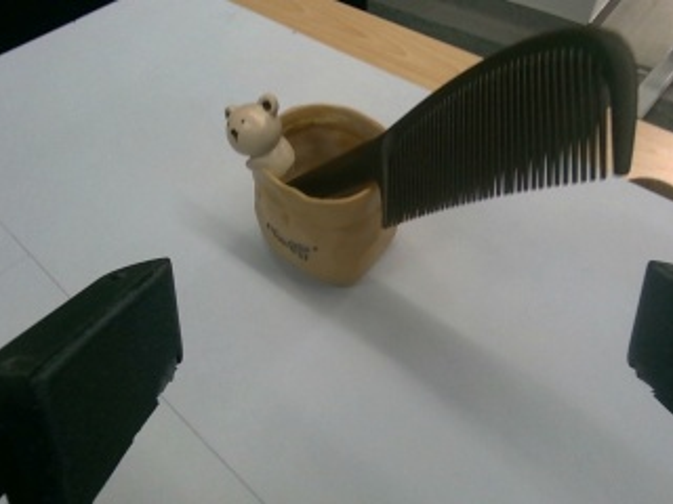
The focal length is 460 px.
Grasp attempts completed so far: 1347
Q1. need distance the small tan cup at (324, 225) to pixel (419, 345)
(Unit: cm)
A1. 8.5 centimetres.

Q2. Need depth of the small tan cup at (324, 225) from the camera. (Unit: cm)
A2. 22.7 centimetres.

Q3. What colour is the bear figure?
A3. Cream or off-white

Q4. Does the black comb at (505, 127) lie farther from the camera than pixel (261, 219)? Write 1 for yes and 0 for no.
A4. 0

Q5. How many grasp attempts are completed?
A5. 1347 grasp attempts have been completed so far.

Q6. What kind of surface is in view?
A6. It is a smooth, pale surface with a light wood strip along the far side.

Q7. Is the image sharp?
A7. It is a little soft and grainy, but the main objects are clear.

